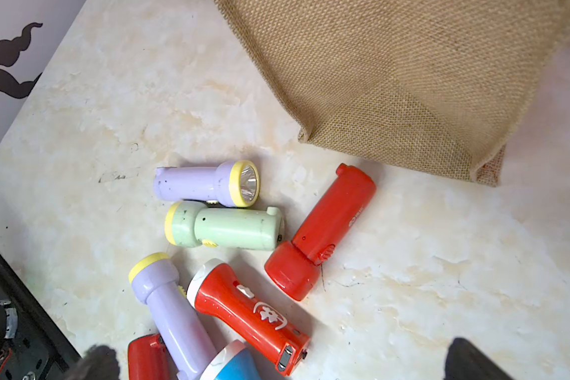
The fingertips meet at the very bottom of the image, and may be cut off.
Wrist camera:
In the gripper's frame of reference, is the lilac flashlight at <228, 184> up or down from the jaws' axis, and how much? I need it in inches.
The up/down offset of the lilac flashlight at <228, 184> from the tool axis, in the end effector's frame, is 2.8 inches down.
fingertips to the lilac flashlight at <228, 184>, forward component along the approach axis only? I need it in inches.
The fingertips would draw level with the lilac flashlight at <228, 184> after a forward move of 9.1 inches.
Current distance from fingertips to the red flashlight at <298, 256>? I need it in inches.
The distance from the fingertips to the red flashlight at <298, 256> is 7.9 inches.
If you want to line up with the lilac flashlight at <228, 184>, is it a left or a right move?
Relative to the end effector, the lilac flashlight at <228, 184> falls on the left.
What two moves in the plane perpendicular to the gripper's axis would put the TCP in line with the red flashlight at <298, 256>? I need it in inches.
To line the gripper up with the red flashlight at <298, 256> in its own frame, it should move 0.5 inches right and 4.2 inches down.
